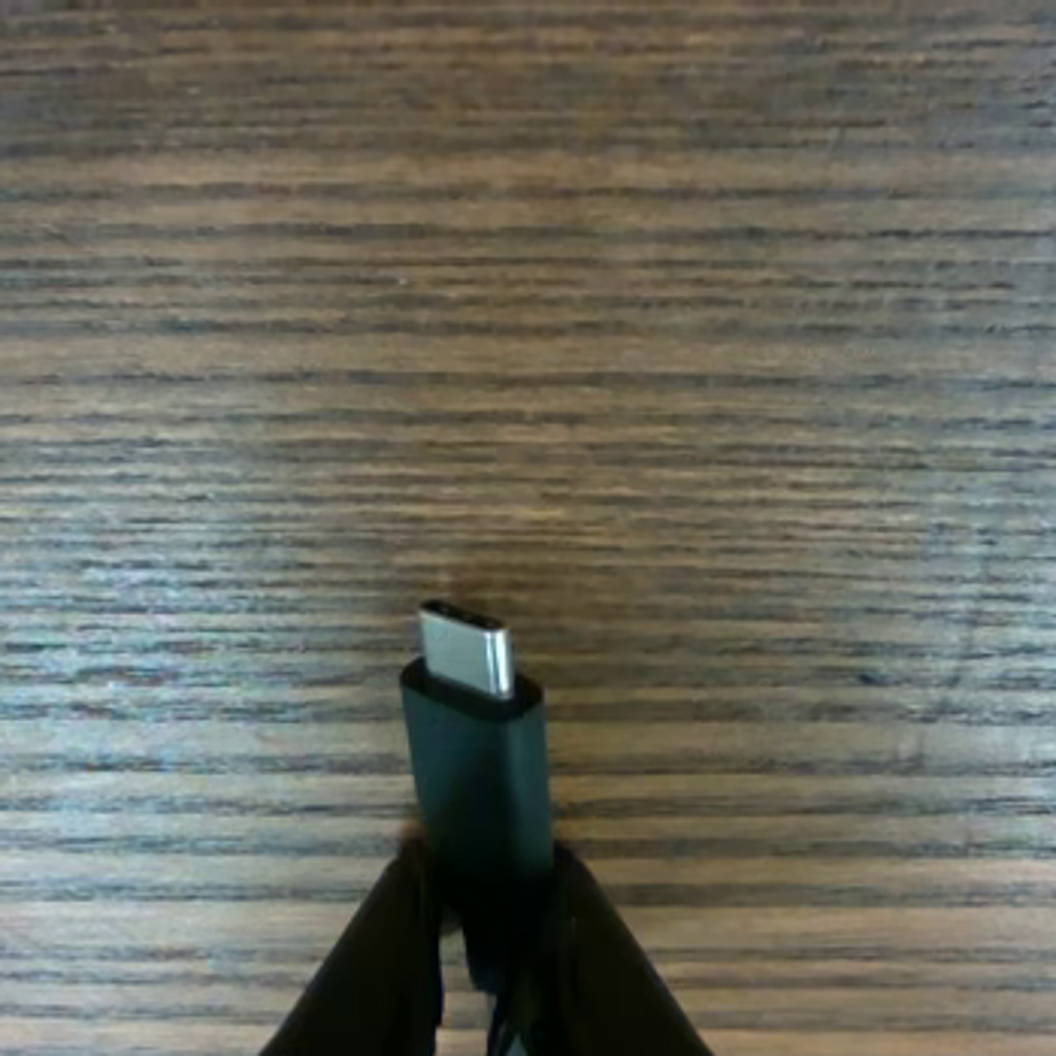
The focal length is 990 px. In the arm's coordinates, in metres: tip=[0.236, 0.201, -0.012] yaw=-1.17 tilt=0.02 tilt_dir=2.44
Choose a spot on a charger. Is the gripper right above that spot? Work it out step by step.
Charger: at (479, 745)
Where the gripper would land: (488, 902)
Gap right in the image: about 0.000 m
Gap up in the image: about 0.022 m
Image right, in the arm's axes = (cos(yaw), sin(yaw)) = (cos(-1.17), sin(-1.17)) = (0.390, -0.921)
Image up, in the arm's axes = (-sin(yaw), cos(yaw)) = (0.921, 0.390)
Move = gap right * image right + gap up * image up = 0.000 * (0.390, -0.921) + 0.022 * (0.921, 0.390) = (0.020, 0.009) m
Target = tip + move = (0.236, 0.201) + (0.020, 0.009) = (0.256, 0.210) m
Distance to move = sqrt(0.020^2 + 0.009^2) = 0.022 m
Lined up (within 0.02 m)? 0.022 >= 0.02, so no
